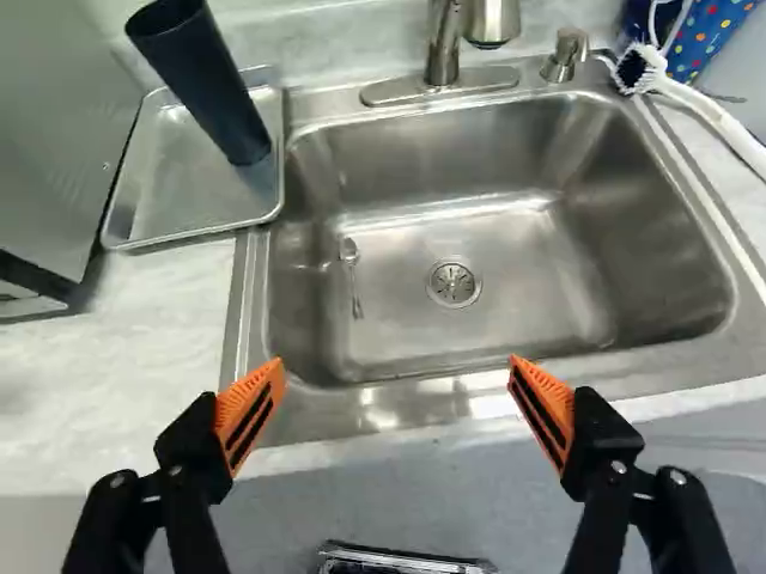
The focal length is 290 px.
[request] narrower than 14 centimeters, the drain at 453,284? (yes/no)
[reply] yes
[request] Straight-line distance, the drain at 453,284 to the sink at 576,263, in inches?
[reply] 9
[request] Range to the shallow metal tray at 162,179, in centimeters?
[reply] 42
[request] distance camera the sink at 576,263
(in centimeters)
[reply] 51
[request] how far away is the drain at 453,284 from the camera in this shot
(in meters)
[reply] 0.52
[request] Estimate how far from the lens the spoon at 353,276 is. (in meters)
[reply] 0.54
